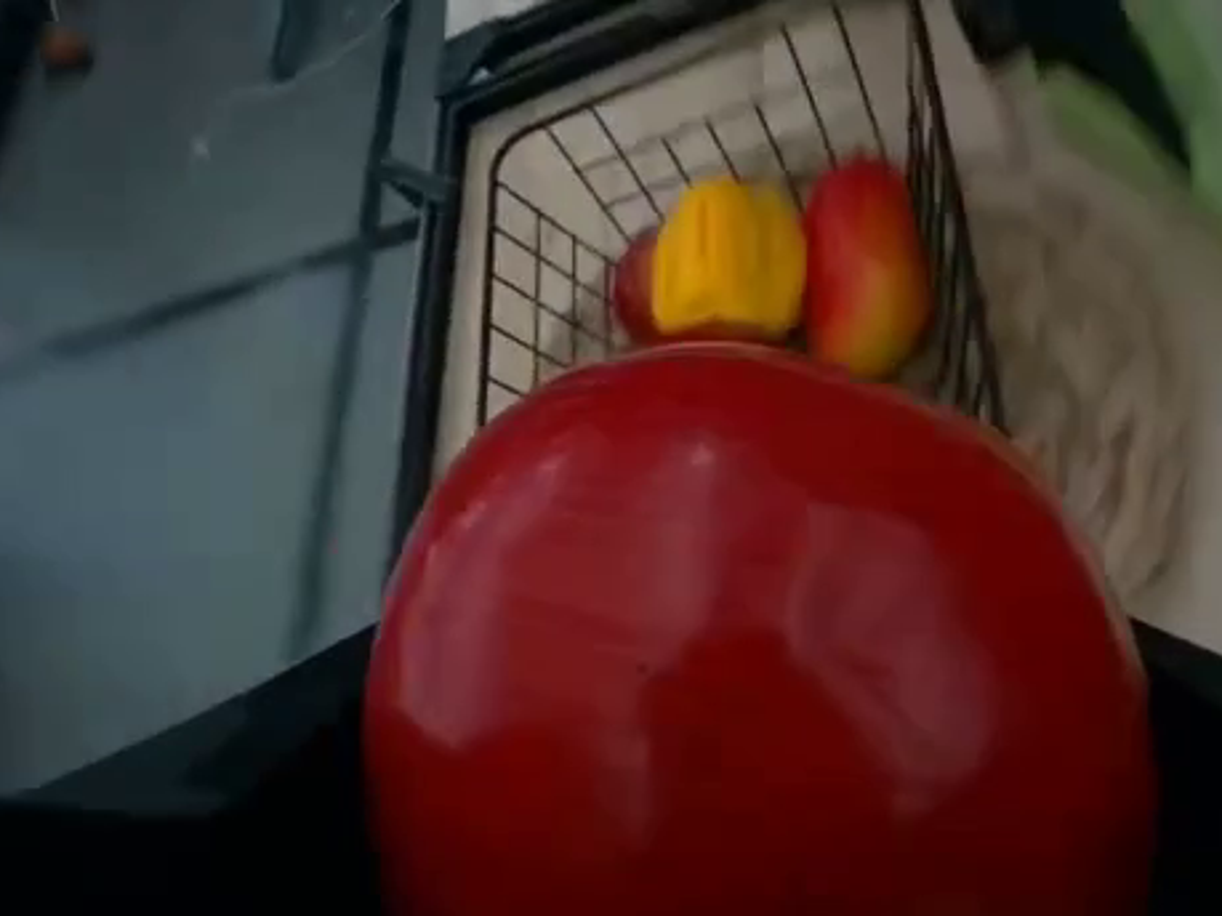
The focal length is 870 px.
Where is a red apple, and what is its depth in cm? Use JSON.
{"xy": [757, 664], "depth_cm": 6.4}
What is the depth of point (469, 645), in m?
0.068
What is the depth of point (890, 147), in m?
0.510
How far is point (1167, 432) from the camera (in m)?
0.383
